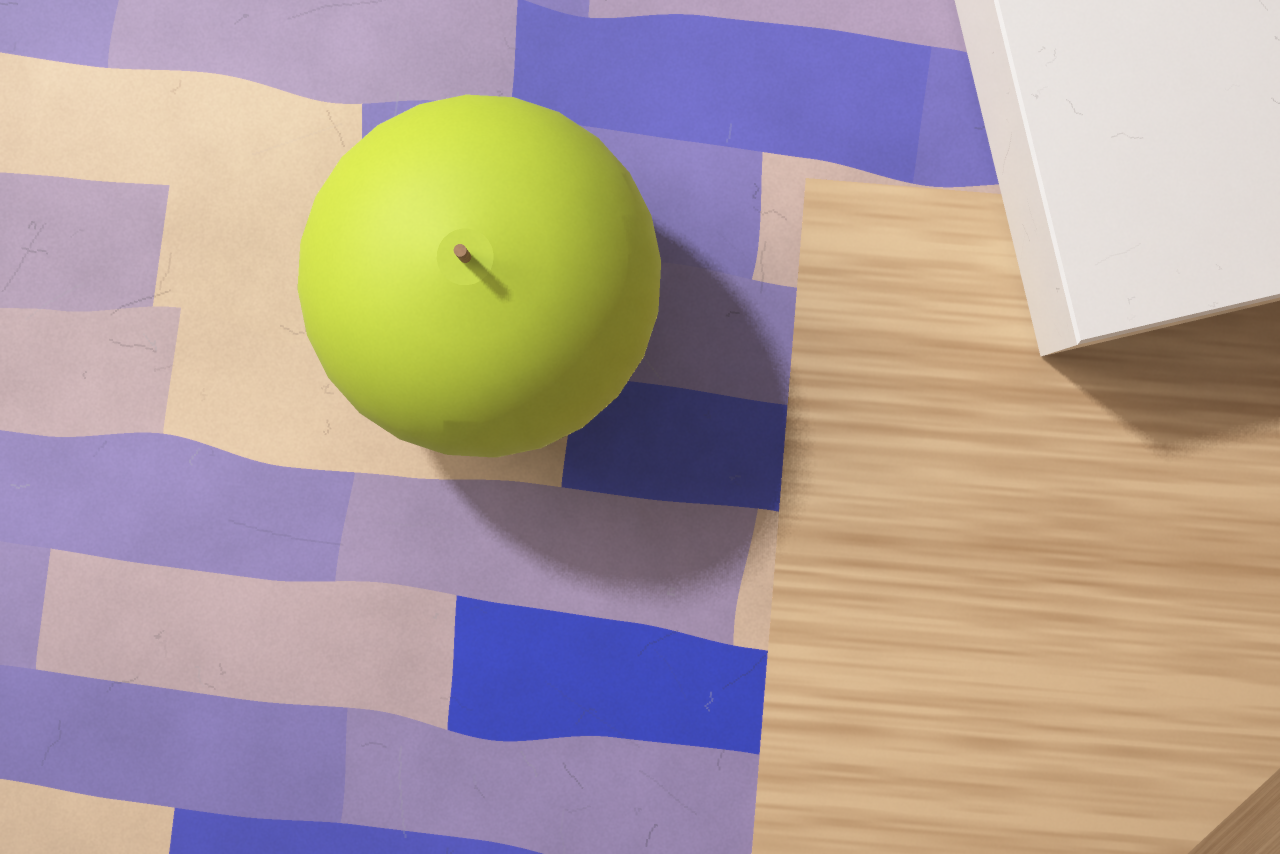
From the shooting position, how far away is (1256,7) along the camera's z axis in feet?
1.310

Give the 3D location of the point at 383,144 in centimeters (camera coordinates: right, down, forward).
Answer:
(-5.3, -5.9, 37.5)

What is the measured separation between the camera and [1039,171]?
39.8 centimetres

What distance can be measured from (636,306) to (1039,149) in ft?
0.320

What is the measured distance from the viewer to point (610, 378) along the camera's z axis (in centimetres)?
38.3

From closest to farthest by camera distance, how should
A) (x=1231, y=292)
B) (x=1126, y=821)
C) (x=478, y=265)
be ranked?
(x=478, y=265) → (x=1231, y=292) → (x=1126, y=821)

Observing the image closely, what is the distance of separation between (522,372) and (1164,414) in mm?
165

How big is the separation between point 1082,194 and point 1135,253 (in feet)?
0.057

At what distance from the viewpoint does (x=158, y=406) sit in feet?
1.427

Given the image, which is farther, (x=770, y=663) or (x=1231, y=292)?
(x=770, y=663)

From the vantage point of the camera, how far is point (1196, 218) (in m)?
0.398

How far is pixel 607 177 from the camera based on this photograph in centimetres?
37.9

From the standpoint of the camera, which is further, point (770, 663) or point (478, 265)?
point (770, 663)

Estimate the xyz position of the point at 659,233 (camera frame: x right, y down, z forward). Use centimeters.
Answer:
(0.5, -4.7, 43.6)

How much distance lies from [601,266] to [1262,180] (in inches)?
5.89

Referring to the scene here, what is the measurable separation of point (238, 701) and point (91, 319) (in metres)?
0.099

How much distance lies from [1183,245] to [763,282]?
0.098 meters

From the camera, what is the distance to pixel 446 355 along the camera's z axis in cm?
36.6

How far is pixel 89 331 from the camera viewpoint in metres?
0.436

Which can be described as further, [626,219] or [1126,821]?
[1126,821]

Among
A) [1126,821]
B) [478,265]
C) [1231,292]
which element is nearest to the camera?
[478,265]

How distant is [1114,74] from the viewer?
15.70 inches

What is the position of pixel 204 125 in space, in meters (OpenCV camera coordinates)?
(-0.106, -0.073, 0.437)
